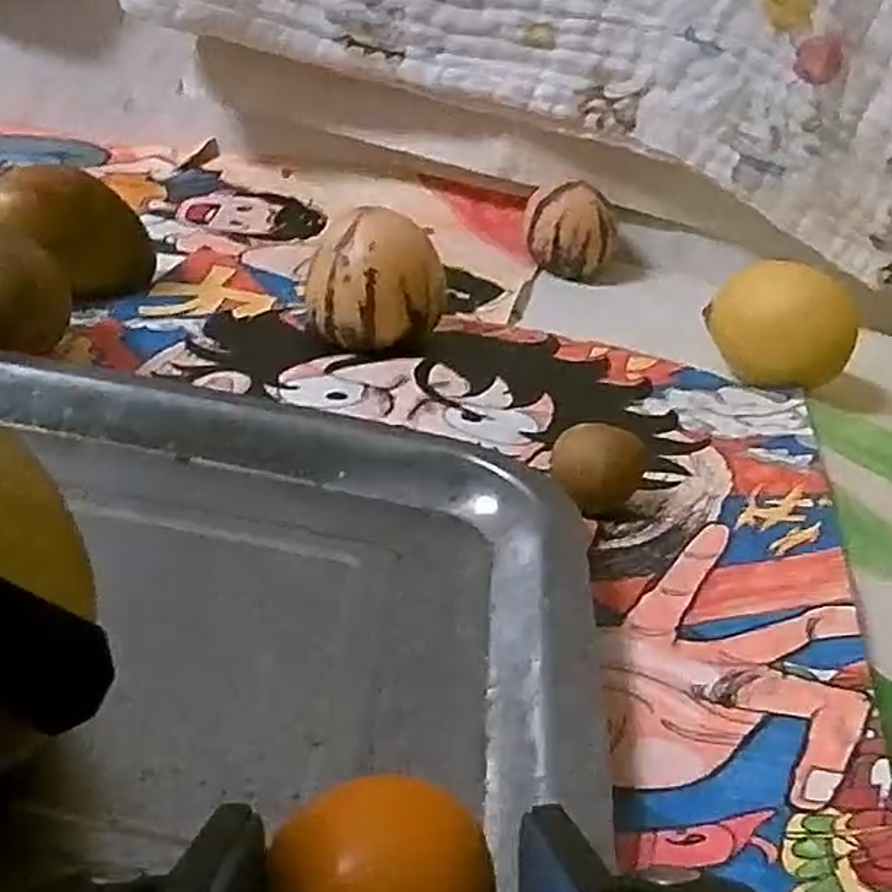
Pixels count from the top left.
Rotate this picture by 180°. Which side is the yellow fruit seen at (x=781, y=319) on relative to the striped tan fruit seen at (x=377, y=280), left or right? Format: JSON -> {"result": "left"}
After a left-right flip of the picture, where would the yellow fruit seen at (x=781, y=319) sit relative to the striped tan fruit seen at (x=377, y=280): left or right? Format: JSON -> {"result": "left"}
